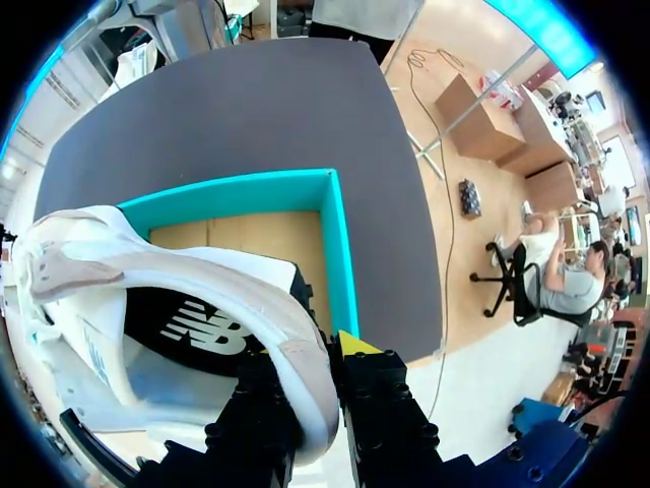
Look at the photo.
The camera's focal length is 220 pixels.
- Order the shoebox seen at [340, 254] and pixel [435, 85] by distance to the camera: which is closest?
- The shoebox seen at [340, 254].
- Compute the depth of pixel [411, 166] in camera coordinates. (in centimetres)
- Looks like 43 centimetres.
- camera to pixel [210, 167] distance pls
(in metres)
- Its depth is about 0.38 metres.
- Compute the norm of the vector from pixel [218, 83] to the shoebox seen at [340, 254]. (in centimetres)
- Approximately 57 centimetres.
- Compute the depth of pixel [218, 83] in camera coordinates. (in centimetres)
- Roughly 40 centimetres from the viewpoint.
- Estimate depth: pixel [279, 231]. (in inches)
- Estimated at 15 inches.
